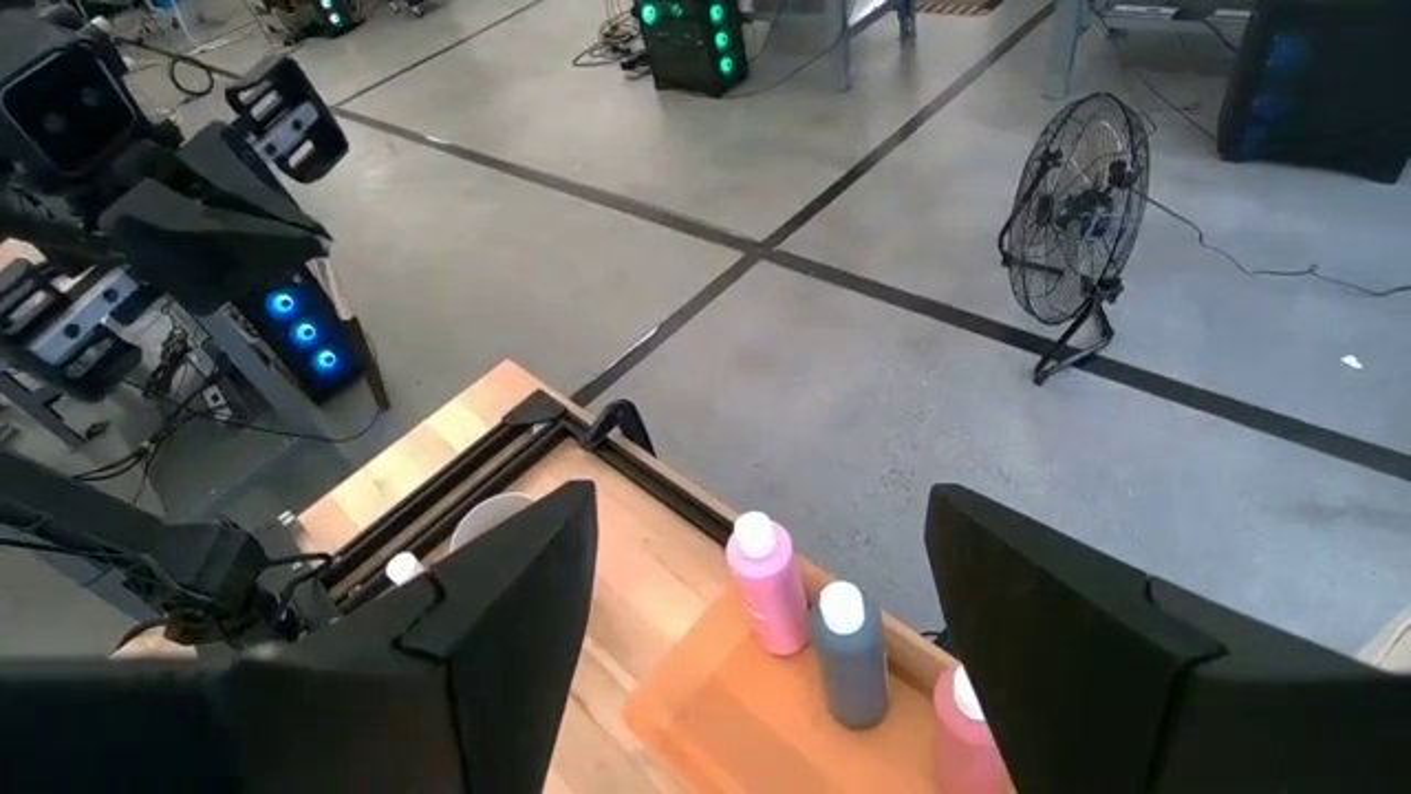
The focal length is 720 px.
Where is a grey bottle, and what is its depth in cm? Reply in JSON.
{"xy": [849, 640], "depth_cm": 46.3}
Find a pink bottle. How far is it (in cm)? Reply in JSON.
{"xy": [761, 561], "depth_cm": 51.8}
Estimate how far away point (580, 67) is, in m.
4.163
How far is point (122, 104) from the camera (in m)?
0.310
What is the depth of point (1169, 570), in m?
1.427
